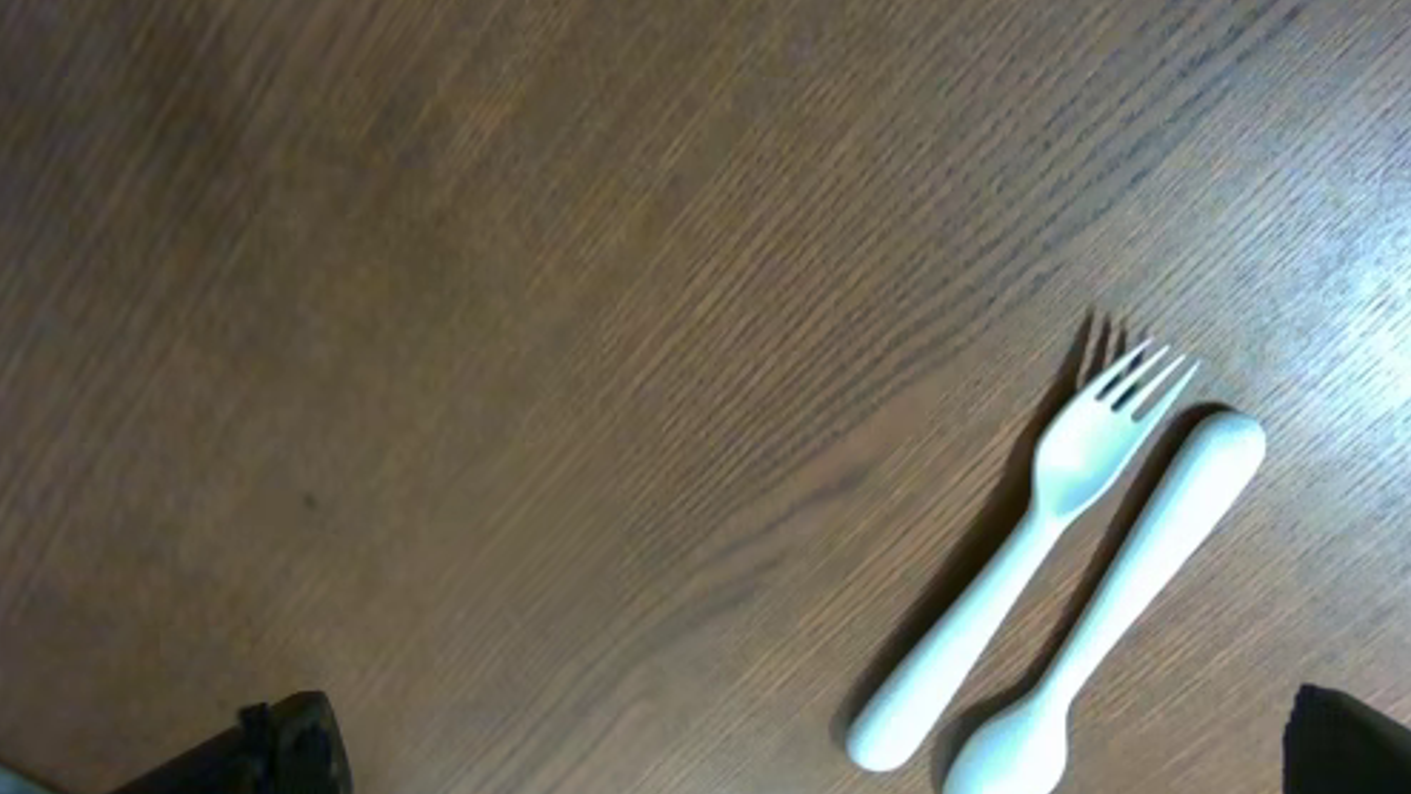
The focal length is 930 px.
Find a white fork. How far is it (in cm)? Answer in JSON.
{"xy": [1095, 435], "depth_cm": 25.4}
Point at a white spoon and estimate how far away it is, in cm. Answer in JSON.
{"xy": [1012, 755], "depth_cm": 29.0}
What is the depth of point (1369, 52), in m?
0.23
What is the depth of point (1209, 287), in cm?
24.5
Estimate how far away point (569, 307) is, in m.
0.25
